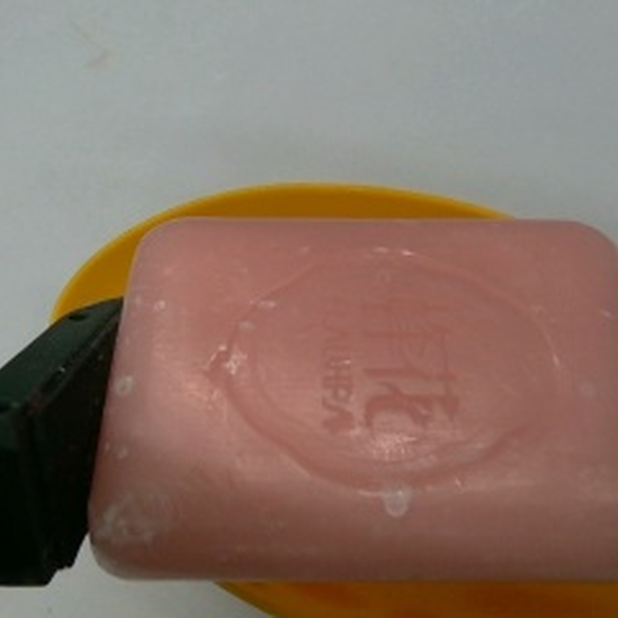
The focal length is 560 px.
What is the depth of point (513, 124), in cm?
17.3
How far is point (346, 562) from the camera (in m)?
0.07
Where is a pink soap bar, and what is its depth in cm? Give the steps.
Location: (384, 415)
Opposite edges: (390, 220), (390, 578)
Size in pixels = 578 - 220 = 358 px
Actual size ~ 4.9 cm
Distance = focal length * actual size / size in pixels = 560 * 4.9 / 358 = 7.7 cm
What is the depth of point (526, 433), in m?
0.07
